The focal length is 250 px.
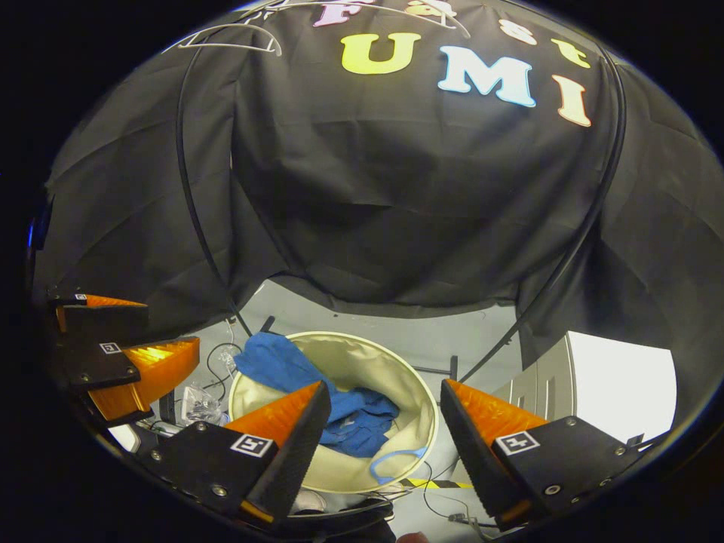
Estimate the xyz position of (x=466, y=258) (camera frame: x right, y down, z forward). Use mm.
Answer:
(414, -62, 896)

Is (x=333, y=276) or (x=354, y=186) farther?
(x=333, y=276)

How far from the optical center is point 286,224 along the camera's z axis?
915 millimetres

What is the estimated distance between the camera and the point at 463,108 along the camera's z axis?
0.54 m

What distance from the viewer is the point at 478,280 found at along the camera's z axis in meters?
0.97

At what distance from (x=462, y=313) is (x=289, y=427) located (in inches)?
44.52

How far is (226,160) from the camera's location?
0.78 meters

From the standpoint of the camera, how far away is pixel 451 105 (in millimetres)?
546

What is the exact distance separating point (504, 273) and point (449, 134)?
0.70 meters

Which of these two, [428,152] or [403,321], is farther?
[403,321]

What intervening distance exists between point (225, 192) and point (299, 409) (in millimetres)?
1018

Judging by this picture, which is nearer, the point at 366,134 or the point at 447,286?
the point at 366,134

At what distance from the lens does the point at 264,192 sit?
0.88 meters

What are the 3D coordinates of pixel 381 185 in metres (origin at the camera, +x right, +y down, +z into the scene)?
(0.061, -0.323, 0.747)

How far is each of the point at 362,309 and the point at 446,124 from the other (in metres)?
0.91

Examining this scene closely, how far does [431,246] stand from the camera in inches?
34.41

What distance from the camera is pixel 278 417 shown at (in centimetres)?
10.0
